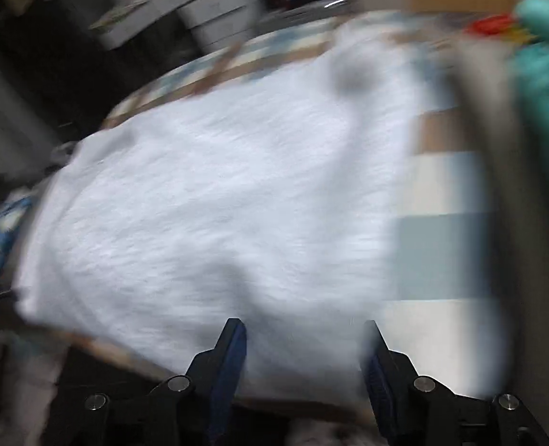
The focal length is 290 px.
Is the point at (x=437, y=94) in excess of 200 millimetres from the lens?
Yes
How far does the point at (x=289, y=42) lie from the point of view of this shot? Tell me briefly.
Looks like 474 millimetres.
Which is the more faraway one, the point at (x=336, y=347) or the point at (x=488, y=288)? Answer in a sentence.
That would be the point at (x=488, y=288).
